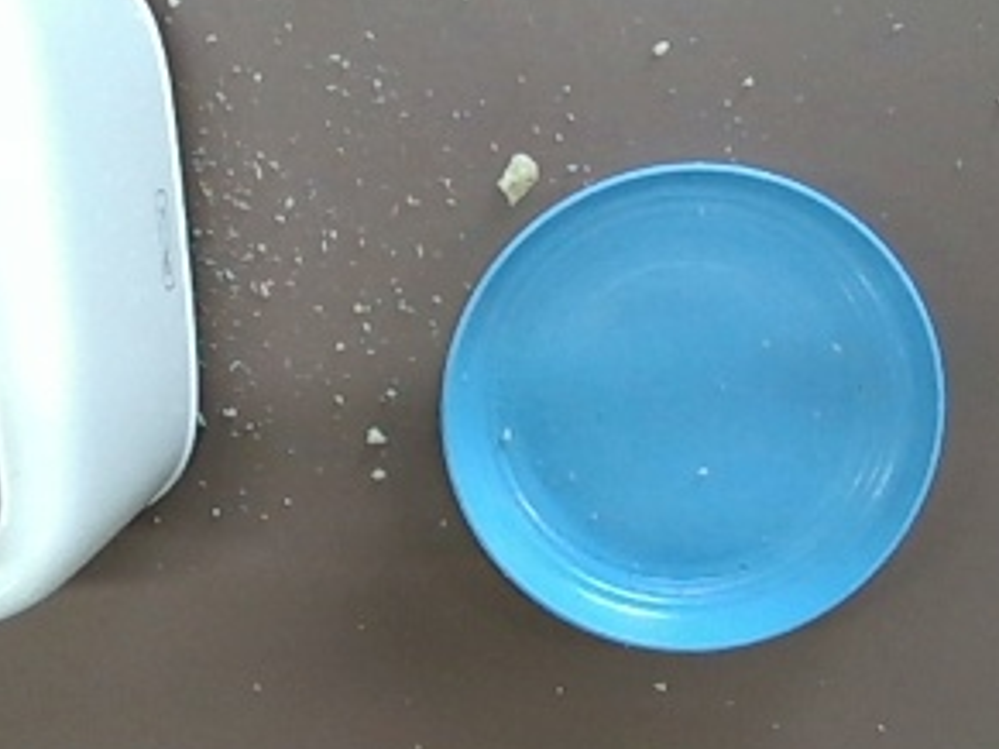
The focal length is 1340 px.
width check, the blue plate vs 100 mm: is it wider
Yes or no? Yes
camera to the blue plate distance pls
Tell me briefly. I'd say 539 mm.
